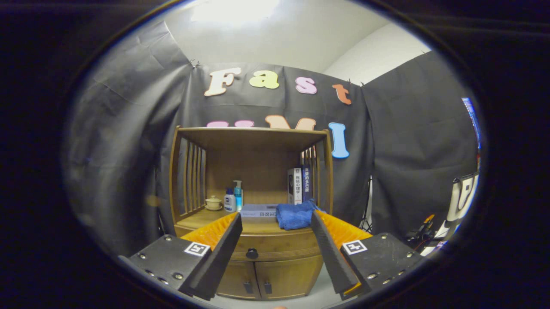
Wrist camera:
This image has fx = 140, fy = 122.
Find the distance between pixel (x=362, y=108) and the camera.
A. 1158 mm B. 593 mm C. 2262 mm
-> A
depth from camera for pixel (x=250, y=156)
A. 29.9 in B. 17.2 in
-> A
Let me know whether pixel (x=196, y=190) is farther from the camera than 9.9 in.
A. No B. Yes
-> B
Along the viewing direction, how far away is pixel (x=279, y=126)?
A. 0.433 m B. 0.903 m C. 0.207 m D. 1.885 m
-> B
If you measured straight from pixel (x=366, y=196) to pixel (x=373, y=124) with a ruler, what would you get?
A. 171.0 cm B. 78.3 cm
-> B
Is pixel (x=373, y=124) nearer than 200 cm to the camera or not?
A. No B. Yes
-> B
